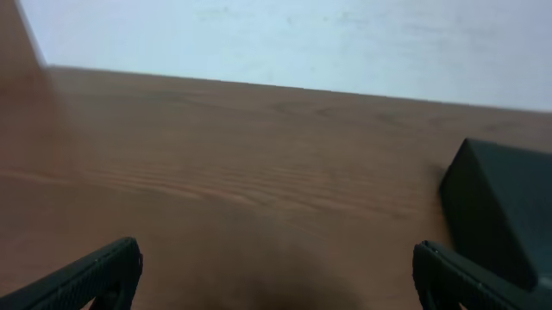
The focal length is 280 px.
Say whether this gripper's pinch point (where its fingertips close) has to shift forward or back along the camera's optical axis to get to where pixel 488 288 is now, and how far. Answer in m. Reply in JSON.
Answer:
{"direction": "back", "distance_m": 0.032}

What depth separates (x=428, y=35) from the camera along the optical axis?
0.524m

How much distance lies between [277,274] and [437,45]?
522 millimetres

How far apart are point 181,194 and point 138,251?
247mm

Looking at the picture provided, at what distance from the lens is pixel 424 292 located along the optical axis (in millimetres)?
88

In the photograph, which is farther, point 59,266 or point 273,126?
point 273,126

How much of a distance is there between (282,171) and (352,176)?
0.095 metres

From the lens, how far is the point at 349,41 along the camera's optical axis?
543 mm

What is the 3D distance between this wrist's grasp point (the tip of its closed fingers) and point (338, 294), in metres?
0.186

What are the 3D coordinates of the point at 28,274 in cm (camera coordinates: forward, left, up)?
(24.4, 22.0, -10.5)

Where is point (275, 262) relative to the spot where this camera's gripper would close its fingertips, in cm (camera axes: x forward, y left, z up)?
(17.4, 0.1, -6.9)

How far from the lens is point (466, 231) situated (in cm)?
28.0

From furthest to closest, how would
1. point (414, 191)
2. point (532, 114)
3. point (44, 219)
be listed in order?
point (532, 114)
point (414, 191)
point (44, 219)

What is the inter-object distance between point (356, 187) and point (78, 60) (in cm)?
65.2

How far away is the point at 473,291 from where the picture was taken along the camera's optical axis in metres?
0.067

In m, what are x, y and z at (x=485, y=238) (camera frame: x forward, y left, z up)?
(0.244, -0.183, -0.074)

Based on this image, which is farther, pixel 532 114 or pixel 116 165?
pixel 532 114

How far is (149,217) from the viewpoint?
303mm

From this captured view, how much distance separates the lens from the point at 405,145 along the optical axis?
45.3 centimetres

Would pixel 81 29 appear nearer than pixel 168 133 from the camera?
No

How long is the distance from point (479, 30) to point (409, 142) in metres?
0.267

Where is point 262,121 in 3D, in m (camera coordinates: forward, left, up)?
(0.483, 0.027, 0.058)

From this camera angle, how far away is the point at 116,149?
15.64 inches

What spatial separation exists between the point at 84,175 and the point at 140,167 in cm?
6.5

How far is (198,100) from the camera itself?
535 mm

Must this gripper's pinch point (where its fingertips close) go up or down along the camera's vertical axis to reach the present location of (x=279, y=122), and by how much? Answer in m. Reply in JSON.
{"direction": "up", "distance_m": 0.090}

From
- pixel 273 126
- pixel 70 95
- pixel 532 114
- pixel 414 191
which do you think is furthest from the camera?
pixel 532 114
